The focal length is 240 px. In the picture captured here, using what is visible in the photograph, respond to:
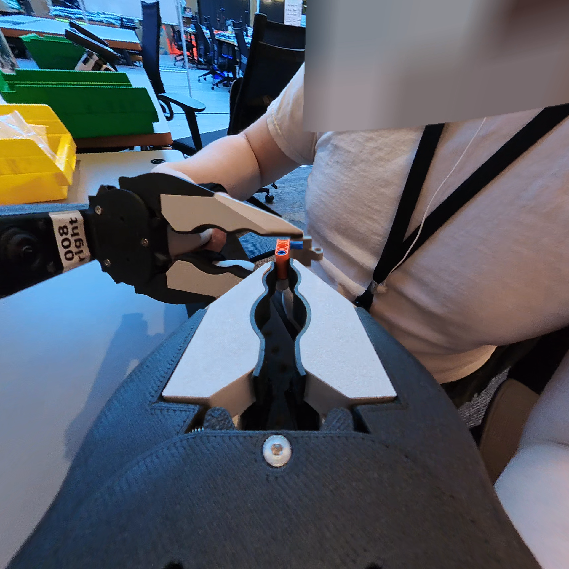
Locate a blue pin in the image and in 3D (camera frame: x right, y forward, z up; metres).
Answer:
(296, 244), at (0.008, 0.152, 0.025)

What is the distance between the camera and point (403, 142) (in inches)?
9.13

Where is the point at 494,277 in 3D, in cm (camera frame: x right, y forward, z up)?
(18.3, 20.8, 0.6)

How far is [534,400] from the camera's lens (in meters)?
0.36

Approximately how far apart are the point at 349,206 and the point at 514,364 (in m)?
0.39

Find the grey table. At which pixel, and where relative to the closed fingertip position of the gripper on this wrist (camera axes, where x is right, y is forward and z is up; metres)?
(61, 354), offset (-0.229, 0.093, -0.086)

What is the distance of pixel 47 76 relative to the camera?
61.5 centimetres

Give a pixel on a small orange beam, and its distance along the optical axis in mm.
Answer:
(281,257), 134 mm

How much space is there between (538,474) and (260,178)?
0.47 meters

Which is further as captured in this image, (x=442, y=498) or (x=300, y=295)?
(x=300, y=295)

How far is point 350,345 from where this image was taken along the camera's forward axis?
79 mm

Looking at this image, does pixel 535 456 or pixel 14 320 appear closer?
pixel 535 456

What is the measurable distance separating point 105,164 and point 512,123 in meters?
0.70

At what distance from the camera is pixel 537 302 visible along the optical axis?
0.20 meters

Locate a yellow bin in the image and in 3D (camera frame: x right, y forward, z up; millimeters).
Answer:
(33, 160), at (-397, 378, 197)

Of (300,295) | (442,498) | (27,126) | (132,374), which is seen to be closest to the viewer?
(442,498)

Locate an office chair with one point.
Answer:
[172, 101]

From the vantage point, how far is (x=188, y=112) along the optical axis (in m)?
1.10

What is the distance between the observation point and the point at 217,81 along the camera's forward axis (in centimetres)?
448.2

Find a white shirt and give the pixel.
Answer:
(431, 246)

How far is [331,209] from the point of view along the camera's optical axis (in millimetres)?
303

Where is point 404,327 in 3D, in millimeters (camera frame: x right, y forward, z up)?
(141, 280, -51)

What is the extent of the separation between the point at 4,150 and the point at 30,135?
0.09 meters
